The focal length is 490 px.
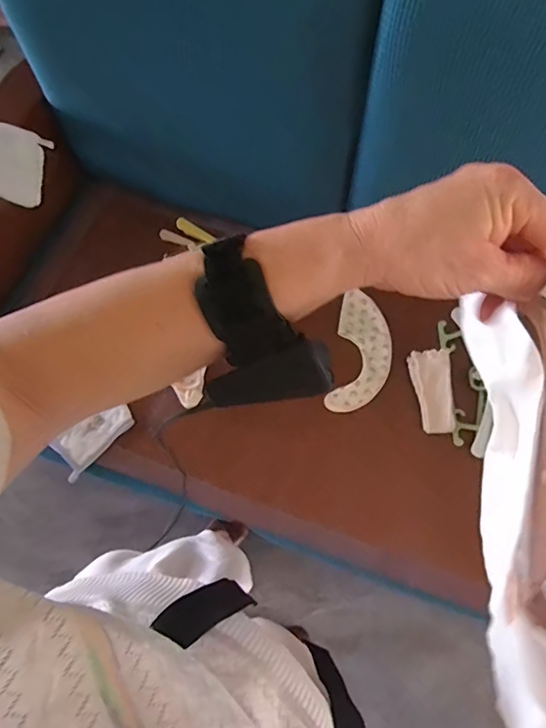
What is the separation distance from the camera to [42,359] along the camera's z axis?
0.249m

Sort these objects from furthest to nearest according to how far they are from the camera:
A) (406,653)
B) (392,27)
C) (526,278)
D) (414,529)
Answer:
(406,653), (414,529), (392,27), (526,278)

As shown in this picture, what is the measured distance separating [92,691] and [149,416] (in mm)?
571

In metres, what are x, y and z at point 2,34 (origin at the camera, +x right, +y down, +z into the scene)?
(-0.604, -0.736, 1.088)

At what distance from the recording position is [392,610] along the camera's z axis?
99.2 centimetres

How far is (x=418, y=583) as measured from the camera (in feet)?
2.400

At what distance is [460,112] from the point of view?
0.678 m

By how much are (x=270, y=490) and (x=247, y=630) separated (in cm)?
40.8

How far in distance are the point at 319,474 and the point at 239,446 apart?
135mm

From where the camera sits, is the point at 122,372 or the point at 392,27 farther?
the point at 392,27

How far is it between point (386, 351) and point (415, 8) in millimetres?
454

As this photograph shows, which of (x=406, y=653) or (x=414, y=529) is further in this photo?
(x=406, y=653)

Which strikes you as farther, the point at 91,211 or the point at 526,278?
the point at 91,211

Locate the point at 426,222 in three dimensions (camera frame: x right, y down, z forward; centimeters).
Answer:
(7.1, -6.5, 22.5)

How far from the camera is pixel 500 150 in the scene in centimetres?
71.2

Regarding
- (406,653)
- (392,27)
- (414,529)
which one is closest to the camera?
(392,27)

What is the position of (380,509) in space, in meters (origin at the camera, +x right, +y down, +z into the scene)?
(0.168, 0.228, 0.763)

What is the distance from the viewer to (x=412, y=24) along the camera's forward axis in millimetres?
581

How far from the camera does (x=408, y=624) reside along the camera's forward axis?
3.250 ft

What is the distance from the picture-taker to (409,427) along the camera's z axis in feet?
2.513

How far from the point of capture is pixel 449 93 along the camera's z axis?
0.657 meters

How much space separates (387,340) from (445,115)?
335 mm

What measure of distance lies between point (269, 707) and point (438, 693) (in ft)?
2.837
